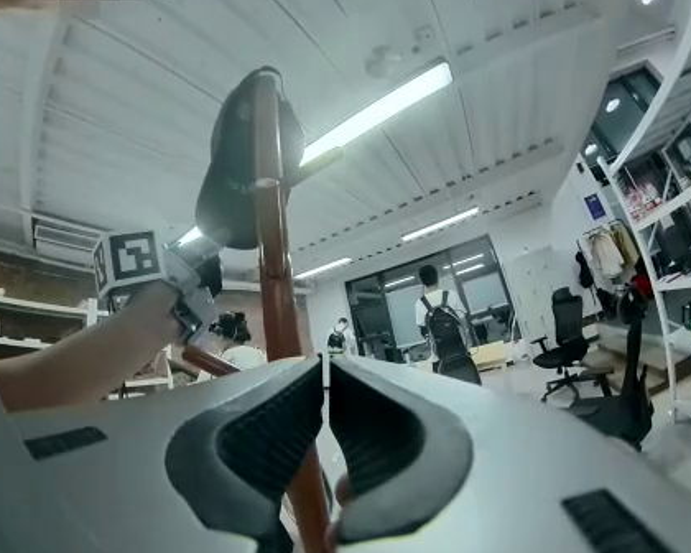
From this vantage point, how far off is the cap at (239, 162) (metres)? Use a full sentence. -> The estimated depth of the cap at (239, 162) from the camera is 0.26 m.
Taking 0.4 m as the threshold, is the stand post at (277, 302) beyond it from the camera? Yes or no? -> No
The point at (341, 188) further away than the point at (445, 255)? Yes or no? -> No
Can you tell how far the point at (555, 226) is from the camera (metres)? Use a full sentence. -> The camera is separated from the point at (555, 226) by 3.89 m.
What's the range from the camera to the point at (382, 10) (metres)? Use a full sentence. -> From the lens, the point at (382, 10) is about 0.92 m away.
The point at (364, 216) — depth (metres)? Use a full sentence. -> From the lens, the point at (364, 216) is about 3.60 m away.
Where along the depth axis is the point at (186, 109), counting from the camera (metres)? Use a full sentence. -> The z-distance from the camera to the point at (186, 109) is 1.27 m.
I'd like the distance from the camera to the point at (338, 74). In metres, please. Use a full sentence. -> The point at (338, 74) is at a depth of 1.31 m.
